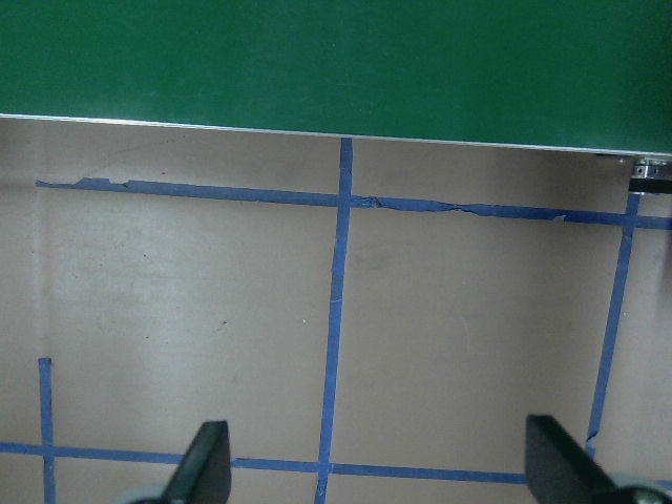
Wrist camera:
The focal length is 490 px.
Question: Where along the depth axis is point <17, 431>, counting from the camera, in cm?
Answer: 43.1 cm

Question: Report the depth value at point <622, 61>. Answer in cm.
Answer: 31.6 cm

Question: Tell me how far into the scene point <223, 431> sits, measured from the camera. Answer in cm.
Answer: 13.9 cm

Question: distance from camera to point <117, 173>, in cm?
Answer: 39.5 cm

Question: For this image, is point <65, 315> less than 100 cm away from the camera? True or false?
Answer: true

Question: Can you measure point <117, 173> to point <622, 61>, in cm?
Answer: 37.7 cm

